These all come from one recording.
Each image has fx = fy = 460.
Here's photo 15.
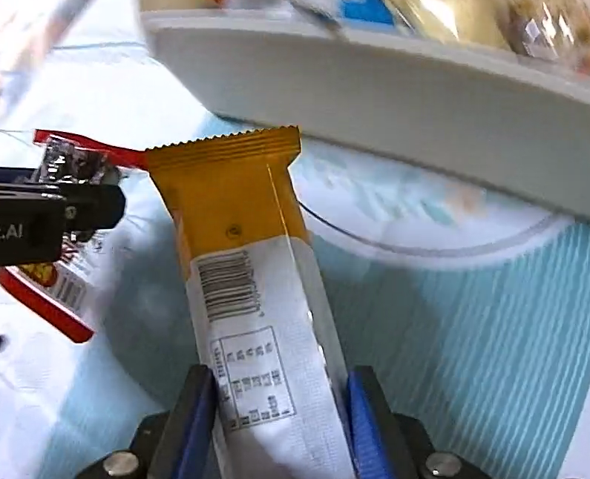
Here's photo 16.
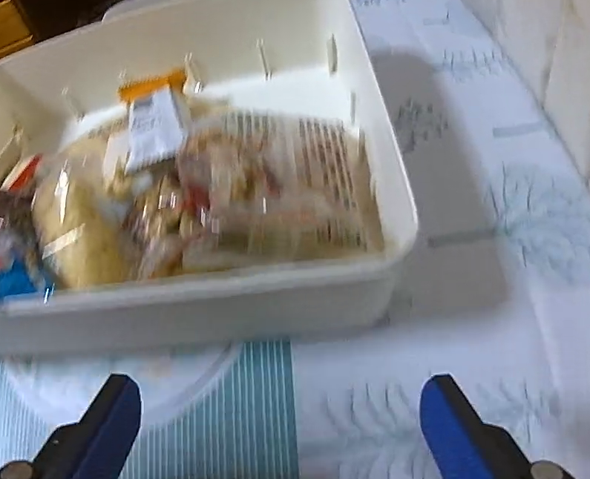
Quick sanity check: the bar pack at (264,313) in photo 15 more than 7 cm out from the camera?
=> yes
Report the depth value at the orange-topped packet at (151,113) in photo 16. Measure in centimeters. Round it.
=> roughly 26 cm
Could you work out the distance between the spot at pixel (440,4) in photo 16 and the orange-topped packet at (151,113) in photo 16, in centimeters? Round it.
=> roughly 32 cm
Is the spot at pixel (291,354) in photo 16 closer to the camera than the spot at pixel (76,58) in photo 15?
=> yes
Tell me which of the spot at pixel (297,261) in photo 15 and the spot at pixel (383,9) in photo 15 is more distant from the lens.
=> the spot at pixel (383,9) in photo 15
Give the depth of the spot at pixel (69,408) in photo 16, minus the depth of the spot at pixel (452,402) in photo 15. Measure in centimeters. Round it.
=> 6 cm
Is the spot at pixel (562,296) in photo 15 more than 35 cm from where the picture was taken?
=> no
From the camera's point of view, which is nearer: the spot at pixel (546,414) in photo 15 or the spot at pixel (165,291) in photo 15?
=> the spot at pixel (546,414) in photo 15
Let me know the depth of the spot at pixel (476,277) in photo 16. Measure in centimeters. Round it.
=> roughly 25 cm
